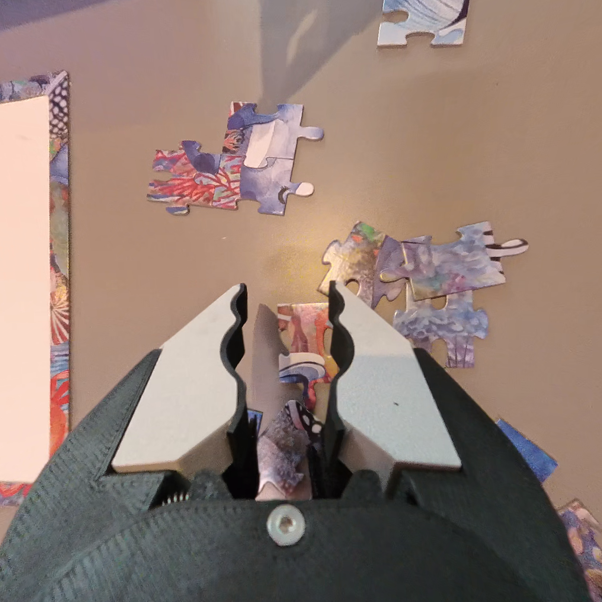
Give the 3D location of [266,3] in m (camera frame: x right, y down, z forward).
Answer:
(-0.023, -0.187, 0.201)

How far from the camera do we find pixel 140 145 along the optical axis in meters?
0.203

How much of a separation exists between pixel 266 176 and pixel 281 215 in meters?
0.026

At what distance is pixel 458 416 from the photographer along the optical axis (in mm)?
72

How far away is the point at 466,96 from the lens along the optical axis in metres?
0.178

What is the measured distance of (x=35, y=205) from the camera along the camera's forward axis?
20.9cm

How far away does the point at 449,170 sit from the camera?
175 mm

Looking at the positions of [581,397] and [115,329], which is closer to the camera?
[581,397]

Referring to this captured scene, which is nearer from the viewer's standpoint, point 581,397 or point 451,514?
point 451,514

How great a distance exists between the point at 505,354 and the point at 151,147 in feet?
0.815

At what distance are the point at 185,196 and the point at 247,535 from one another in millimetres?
193

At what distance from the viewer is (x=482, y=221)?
0.170 metres

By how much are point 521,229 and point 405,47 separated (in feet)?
0.408

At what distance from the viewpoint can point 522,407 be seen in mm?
157

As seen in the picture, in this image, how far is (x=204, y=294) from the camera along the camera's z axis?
0.611 feet

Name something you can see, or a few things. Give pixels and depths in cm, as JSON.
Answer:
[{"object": "puzzle frame board", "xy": [61, 230], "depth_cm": 20.3}]

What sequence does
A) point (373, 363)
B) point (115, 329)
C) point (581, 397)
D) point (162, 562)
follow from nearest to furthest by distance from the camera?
1. point (162, 562)
2. point (373, 363)
3. point (581, 397)
4. point (115, 329)

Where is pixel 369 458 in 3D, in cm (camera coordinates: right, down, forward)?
(1.5, 3.5, 6.4)
